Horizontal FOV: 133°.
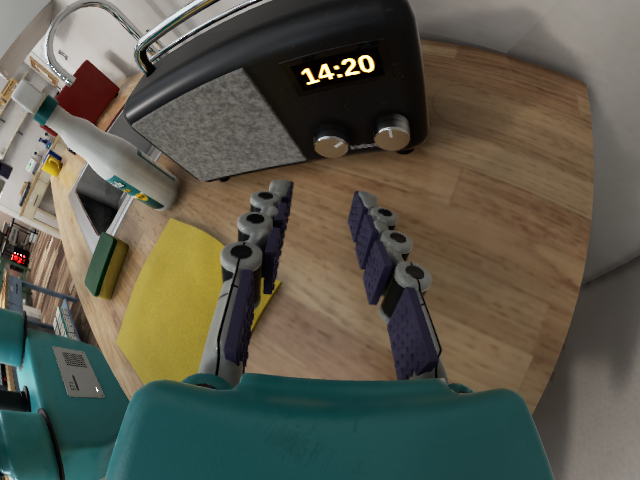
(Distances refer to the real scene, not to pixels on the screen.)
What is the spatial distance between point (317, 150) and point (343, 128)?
0.087ft

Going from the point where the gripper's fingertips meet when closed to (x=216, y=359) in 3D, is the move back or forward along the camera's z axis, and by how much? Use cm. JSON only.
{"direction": "back", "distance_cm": 8.6}

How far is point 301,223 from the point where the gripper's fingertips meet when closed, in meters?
0.107

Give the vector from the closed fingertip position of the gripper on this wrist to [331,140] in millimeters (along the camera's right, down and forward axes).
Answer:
(7, -61, 43)

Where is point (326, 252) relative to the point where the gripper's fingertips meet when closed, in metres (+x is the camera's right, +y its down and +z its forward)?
(0.004, 0.023, 0.085)

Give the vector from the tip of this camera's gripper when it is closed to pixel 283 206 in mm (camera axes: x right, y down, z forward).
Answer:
(-18, -4, -21)

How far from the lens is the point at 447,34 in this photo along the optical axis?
10.46 inches

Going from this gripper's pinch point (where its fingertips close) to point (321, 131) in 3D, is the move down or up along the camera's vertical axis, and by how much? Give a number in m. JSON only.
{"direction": "up", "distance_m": 0.068}

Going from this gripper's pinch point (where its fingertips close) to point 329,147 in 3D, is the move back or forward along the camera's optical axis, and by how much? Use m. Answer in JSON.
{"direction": "forward", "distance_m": 0.051}

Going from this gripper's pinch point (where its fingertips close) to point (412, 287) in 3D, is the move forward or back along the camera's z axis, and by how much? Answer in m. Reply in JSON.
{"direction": "back", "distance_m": 0.056}

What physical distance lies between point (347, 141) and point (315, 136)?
0.025 m

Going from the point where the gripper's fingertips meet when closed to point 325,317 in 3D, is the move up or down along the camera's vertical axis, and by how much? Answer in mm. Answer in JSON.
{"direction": "down", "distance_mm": 74}

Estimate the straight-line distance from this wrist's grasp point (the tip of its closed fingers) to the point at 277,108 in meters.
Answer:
0.097

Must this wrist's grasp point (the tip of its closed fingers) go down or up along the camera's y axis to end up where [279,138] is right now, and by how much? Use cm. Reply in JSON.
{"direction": "up", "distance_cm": 7.1}

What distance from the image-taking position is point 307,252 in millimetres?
242

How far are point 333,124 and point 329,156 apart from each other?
0.089 feet

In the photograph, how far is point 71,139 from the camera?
0.210 m

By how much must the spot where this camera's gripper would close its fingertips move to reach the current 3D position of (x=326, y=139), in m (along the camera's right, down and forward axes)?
(0.003, -0.061, 0.043)

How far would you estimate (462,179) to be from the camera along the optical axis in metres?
0.213

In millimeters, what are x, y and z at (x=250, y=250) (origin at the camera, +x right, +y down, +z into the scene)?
(-24, 4, 93)
